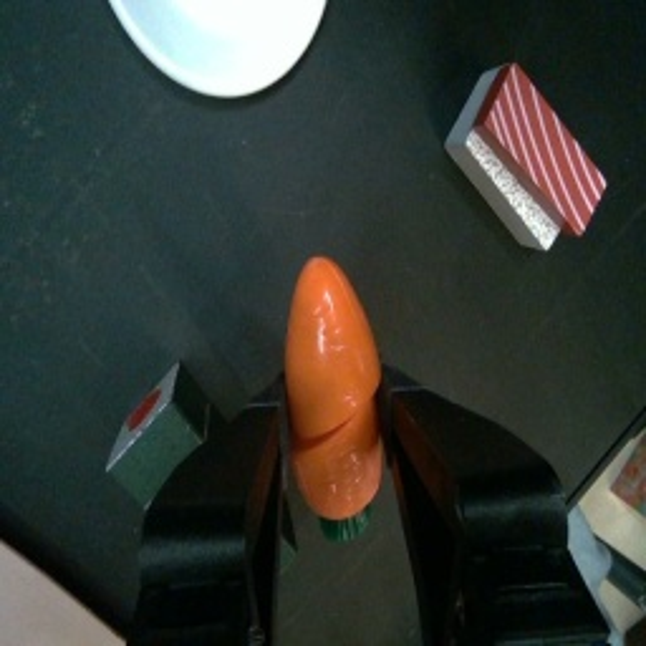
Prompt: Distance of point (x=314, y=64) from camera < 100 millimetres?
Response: No

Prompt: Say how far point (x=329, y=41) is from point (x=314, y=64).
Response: 11 millimetres

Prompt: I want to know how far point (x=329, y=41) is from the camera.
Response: 199 millimetres

